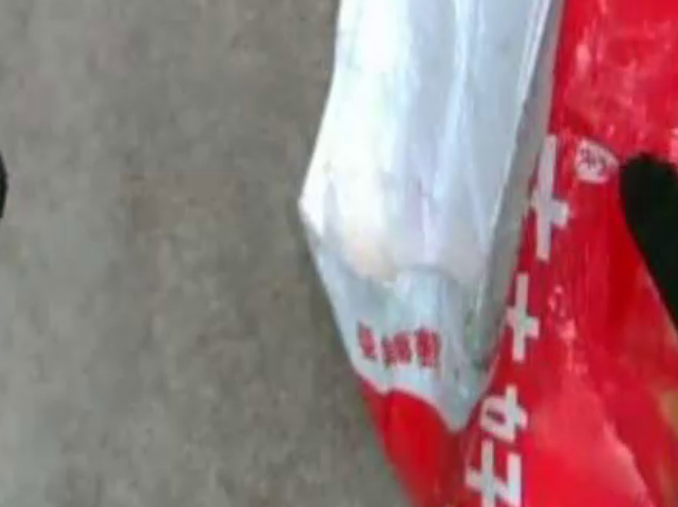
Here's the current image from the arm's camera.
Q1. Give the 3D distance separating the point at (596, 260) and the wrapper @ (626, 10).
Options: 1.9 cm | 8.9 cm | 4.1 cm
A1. 4.1 cm

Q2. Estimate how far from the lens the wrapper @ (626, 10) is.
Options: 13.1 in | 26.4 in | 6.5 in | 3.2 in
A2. 6.5 in

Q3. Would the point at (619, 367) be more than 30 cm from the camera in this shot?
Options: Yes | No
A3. No

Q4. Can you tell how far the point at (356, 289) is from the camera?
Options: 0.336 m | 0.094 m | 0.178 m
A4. 0.178 m

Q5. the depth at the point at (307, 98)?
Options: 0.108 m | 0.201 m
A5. 0.201 m

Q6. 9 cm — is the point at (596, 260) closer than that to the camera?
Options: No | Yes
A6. No

